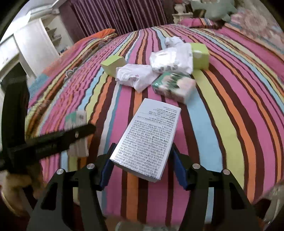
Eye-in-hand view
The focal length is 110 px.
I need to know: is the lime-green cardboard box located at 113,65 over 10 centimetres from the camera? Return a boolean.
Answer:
true
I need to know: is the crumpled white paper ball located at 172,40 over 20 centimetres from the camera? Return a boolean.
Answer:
true
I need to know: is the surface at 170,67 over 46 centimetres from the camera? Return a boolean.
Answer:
false
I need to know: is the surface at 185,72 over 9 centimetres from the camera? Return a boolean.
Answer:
true
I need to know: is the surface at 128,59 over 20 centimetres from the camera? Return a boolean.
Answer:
true
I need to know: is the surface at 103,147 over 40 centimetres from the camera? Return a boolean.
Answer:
false
